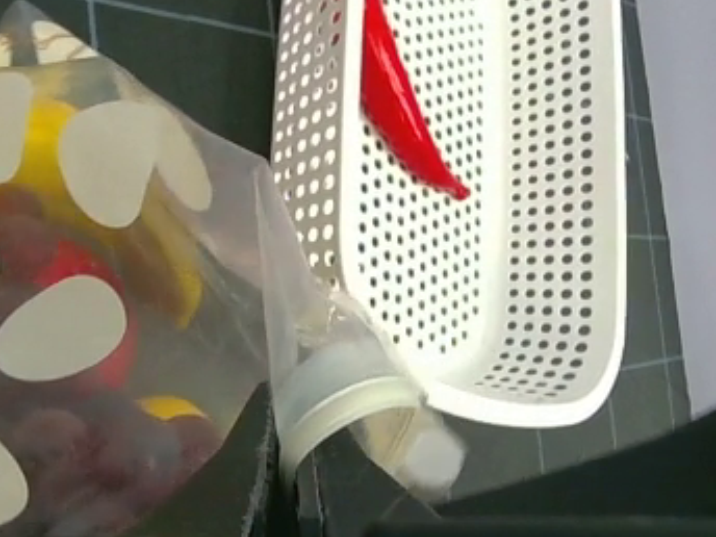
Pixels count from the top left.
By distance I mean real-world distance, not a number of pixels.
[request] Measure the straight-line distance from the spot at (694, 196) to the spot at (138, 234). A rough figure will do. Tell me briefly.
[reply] 705 mm
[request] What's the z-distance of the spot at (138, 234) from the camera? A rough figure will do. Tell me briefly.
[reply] About 187 mm from the camera.
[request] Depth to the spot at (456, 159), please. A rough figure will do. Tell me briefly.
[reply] Its depth is about 540 mm.
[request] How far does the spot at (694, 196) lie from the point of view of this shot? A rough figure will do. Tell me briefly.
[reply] The camera is 788 mm from the spot at (694, 196).
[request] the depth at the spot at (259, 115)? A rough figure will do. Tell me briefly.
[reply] About 432 mm.
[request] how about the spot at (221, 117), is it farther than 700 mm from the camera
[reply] No
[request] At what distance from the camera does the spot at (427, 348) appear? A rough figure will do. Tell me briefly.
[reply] The depth is 493 mm.
